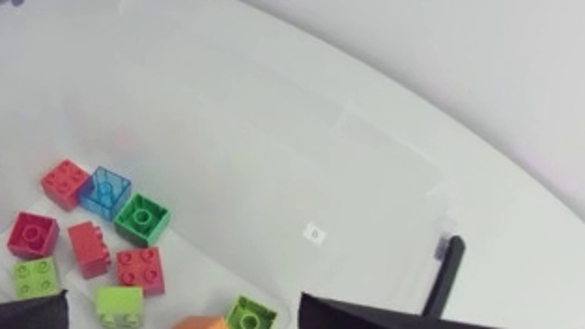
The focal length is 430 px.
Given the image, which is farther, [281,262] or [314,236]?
[281,262]

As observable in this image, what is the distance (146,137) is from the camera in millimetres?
280

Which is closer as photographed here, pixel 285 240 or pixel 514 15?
pixel 285 240

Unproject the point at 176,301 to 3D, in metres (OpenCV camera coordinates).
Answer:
(-0.083, 0.102, 0.294)

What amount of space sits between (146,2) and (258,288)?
0.220 metres

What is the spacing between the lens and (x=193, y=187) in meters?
0.287

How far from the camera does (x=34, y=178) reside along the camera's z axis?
0.307 meters

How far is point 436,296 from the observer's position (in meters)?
0.145

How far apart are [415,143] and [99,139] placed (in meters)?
0.331

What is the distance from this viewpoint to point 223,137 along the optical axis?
24.6 centimetres

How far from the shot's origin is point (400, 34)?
1.669ft

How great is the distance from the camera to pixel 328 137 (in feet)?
0.700

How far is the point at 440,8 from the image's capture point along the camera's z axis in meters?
0.460

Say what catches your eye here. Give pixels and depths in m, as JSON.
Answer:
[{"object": "container", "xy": [243, 86], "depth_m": 0.221}]

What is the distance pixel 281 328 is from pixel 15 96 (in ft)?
0.846

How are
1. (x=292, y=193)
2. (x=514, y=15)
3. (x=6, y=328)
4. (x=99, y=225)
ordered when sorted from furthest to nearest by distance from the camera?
(x=514, y=15) > (x=99, y=225) > (x=292, y=193) > (x=6, y=328)

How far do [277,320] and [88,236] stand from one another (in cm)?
15.4

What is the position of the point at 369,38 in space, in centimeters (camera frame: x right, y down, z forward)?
(10.5, -16.3, 53.5)
